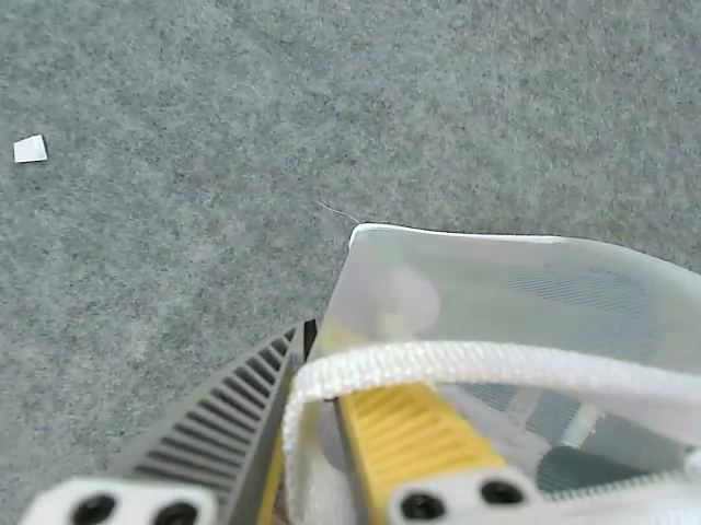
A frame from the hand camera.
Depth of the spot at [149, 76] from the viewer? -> 0.246 meters
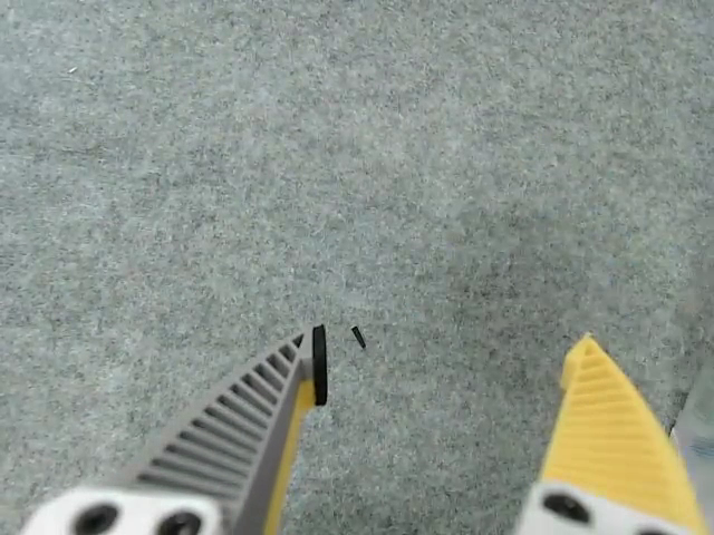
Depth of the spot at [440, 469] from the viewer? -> 0.261 meters
